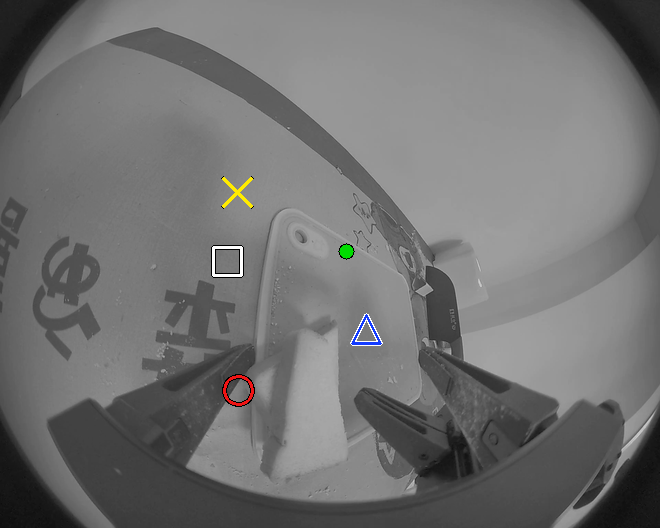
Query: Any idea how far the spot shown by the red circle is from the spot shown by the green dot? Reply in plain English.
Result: Roughly 15.5 cm in a straight line.
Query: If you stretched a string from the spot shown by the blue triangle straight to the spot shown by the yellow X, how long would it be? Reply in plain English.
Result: It comes to 17.1 cm.
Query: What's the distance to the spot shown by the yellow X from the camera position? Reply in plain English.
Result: About 12.1 cm from the camera.
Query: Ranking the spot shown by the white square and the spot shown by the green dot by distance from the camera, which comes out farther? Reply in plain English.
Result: That's the spot shown by the green dot.
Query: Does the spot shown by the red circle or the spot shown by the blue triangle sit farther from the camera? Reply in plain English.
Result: I think the spot shown by the blue triangle.
